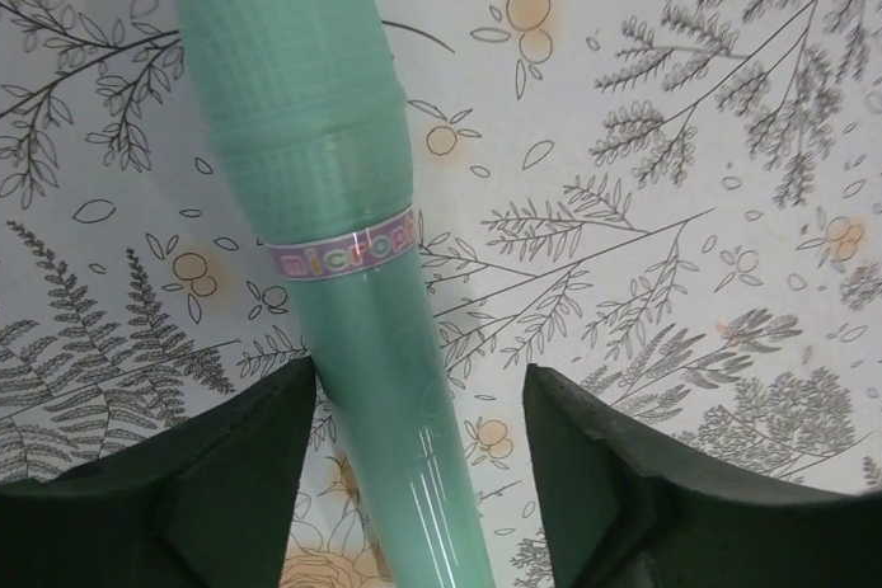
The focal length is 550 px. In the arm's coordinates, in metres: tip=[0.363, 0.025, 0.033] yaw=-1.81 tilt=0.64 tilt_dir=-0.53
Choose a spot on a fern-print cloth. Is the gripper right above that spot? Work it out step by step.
Fern-print cloth: pixel (686, 202)
Where the gripper would land: (417, 379)
Gap right in the image ~ 0.094 m
Gap up in the image ~ 0.046 m
Image right, in the arm's axes = (cos(yaw), sin(yaw)) = (cos(-1.81), sin(-1.81)) = (-0.237, -0.972)
Image up, in the arm's axes = (-sin(yaw), cos(yaw)) = (0.972, -0.237)
Move = gap right * image right + gap up * image up = 0.094 * (-0.237, -0.972) + 0.046 * (0.972, -0.237) = (0.022, -0.102) m
New position = tip + move = (0.363, 0.025) + (0.022, -0.102) = (0.385, -0.077) m
Distance to move = sqrt(0.022**2 + (-0.102)**2) = 0.104 m
Lined up (within 0.02 m)? 0.104 >= 0.02, so no
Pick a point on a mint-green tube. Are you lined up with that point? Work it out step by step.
Mint-green tube: pixel (301, 95)
Where the gripper would land: (417, 379)
Gap right in the image ~ -0.027 m
Gap up in the image ~ 0.070 m
Image right, in the arm's axes = (cos(yaw), sin(yaw)) = (cos(-1.81), sin(-1.81)) = (-0.237, -0.972)
Image up, in the arm's axes = (-sin(yaw), cos(yaw)) = (0.972, -0.237)
Move = gap right * image right + gap up * image up = -0.027 * (-0.237, -0.972) + 0.070 * (0.972, -0.237) = (0.074, 0.010) m
New position = tip + move = (0.363, 0.025) + (0.074, 0.010) = (0.437, 0.035) m
Distance to move = sqrt(0.074**2 + 0.010**2) = 0.075 m
Lined up (within 0.02 m)? 0.075 >= 0.02, so no
